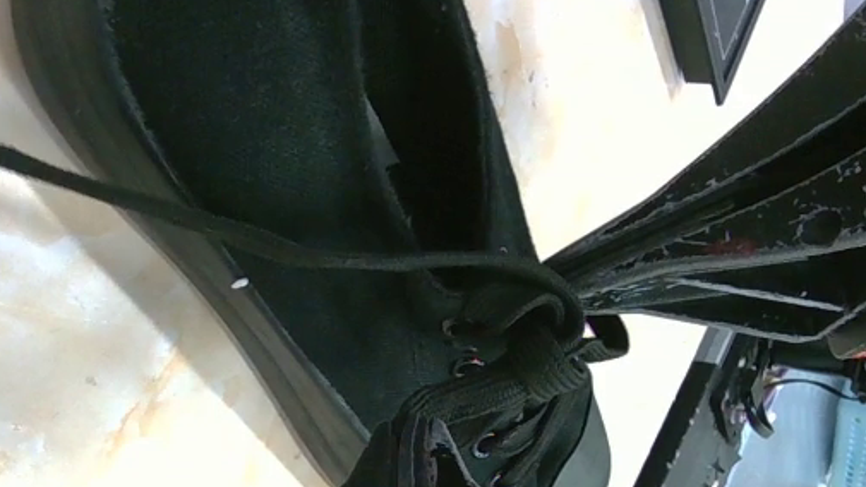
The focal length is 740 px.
If you stuck a marker halfway between the knot seen at (542, 366) and the shoe seen at (251, 110), which side of the marker would the shoe seen at (251, 110) be on, left or right? -> left
Scanning the image from right to left, is the shoe seen at (251, 110) passed before the knot seen at (542, 366)? -> no
